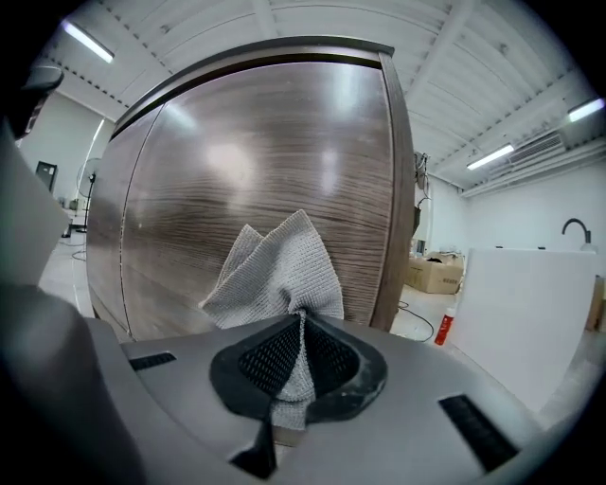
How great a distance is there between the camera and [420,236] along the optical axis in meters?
3.06

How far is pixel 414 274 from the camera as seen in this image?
195.2 centimetres

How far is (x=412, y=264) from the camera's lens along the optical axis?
6.707ft

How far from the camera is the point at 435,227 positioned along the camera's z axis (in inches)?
111.86

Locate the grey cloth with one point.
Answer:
[275,270]

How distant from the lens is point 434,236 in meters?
2.86

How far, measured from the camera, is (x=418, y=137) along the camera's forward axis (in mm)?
2006

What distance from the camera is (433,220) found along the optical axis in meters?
2.87

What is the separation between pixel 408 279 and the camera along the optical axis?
6.743ft
